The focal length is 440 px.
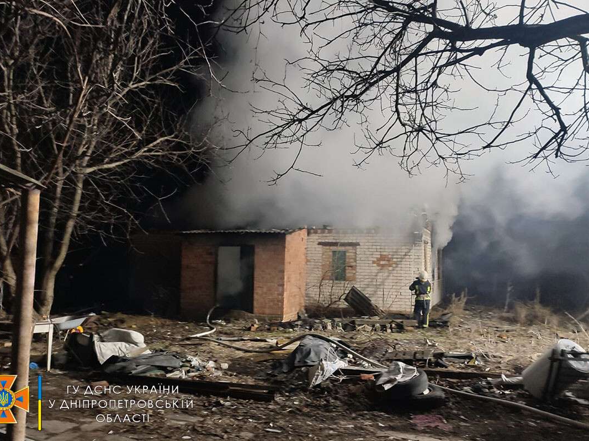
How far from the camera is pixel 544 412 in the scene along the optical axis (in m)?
5.17

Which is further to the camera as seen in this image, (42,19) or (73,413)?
(42,19)

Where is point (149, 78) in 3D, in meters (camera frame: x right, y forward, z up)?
(-3.08, 9.49, 3.04)

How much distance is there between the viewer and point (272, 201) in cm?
1591

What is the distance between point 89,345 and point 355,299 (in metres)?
8.63

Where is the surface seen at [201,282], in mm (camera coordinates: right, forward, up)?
(-3058, 14615, -2037)

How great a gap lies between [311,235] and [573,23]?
1239 cm

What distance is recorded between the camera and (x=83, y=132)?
29.7ft

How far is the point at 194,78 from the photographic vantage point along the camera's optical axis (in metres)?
14.1

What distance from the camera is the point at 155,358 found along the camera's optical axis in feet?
22.6

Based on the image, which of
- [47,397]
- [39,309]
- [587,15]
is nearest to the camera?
[587,15]

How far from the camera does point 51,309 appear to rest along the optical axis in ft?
50.6

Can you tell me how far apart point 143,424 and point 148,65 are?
7952 mm

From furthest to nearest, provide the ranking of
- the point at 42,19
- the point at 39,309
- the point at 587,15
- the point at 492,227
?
the point at 492,227
the point at 39,309
the point at 42,19
the point at 587,15

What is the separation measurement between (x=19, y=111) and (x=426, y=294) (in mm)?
10635

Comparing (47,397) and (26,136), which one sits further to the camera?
(26,136)

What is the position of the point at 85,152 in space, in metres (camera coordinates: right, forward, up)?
(-4.33, 9.24, 1.40)

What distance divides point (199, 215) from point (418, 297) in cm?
865

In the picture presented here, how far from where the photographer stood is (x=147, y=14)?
5.09 m

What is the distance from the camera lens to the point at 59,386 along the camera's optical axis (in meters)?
6.05

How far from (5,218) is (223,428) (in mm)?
7418

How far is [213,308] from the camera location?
13211 millimetres
